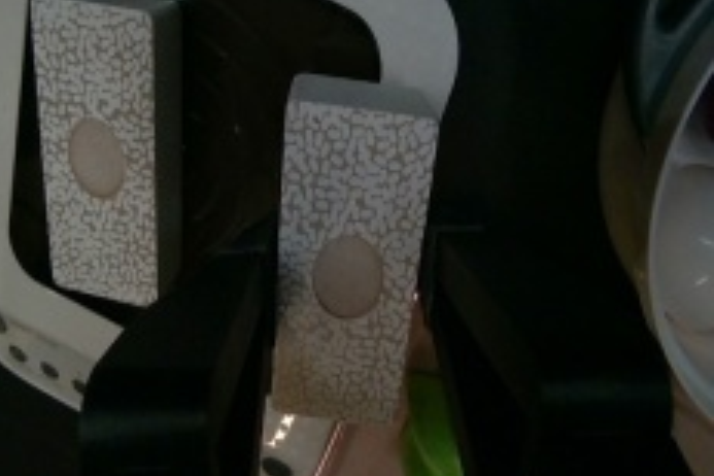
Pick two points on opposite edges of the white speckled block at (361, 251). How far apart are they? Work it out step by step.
Physical size ≈ 3.5 cm
Endpoints: (279, 241), (414, 258)
Size in the image = √((414 − 279)² + (258 − 241)²) = 136 px
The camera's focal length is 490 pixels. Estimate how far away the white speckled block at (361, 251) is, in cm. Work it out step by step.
Distance from the camera = focal length × physical size ÷ size in the image = 490 × 3.5 ÷ 136 = 12.6 cm
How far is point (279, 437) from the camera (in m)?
0.187
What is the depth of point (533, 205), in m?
0.177
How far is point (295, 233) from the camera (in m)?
0.125
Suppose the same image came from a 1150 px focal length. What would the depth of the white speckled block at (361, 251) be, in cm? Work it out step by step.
Distance from the camera = focal length × physical size ÷ size in the image = 1150 × 3.5 ÷ 136 = 29.6 cm
